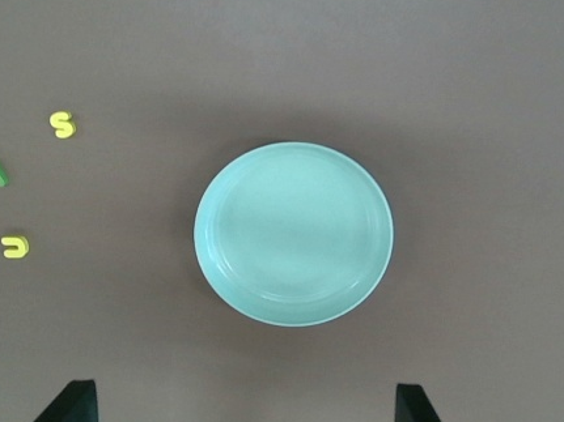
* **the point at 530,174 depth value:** 50.5 cm
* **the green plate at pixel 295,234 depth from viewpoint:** 52.7 cm
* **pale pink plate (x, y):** no pale pink plate in this image
